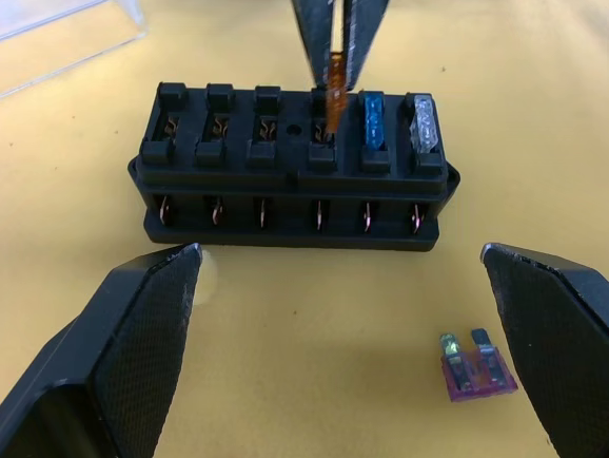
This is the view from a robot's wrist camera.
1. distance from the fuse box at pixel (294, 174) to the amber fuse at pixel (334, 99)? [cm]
2.3 centimetres.
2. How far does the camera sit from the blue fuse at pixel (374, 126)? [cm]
11.9 centimetres.
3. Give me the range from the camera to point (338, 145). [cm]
12.1 centimetres.
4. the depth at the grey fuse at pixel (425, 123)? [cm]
12.0 centimetres.
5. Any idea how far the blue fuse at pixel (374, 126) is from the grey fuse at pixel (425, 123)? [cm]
1.5 centimetres.
